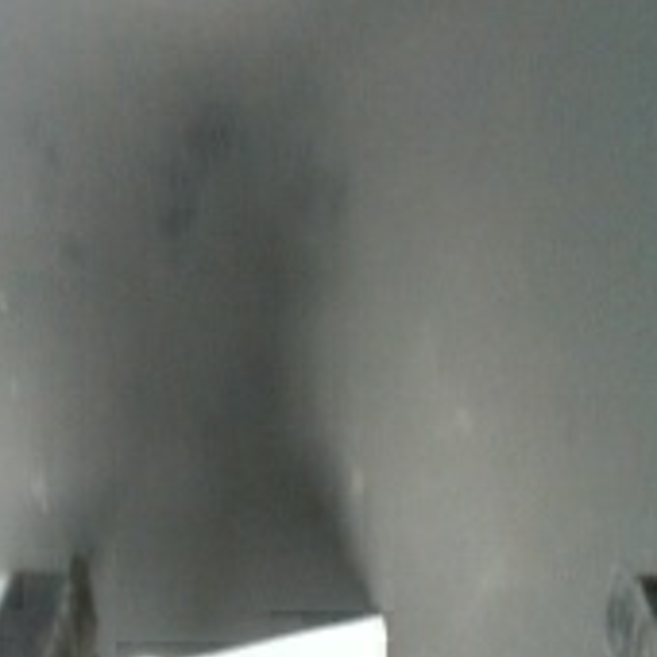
the surface at <1, 295> camera range - 5.2 inches
the surface at <562, 110> depth - 5.5 inches
Distance (the surface at <434, 419>, the surface at <268, 44>) - 2.6 inches
the surface at <581, 581> observed depth - 6.7 inches
depth of the surface at <268, 44> - 5.1 inches
depth at the surface at <434, 419> - 6.0 inches
distance from camera to the surface at <399, 257> - 5.6 inches
line length the surface at <399, 257> to the surface at <562, 110> - 1.6 inches
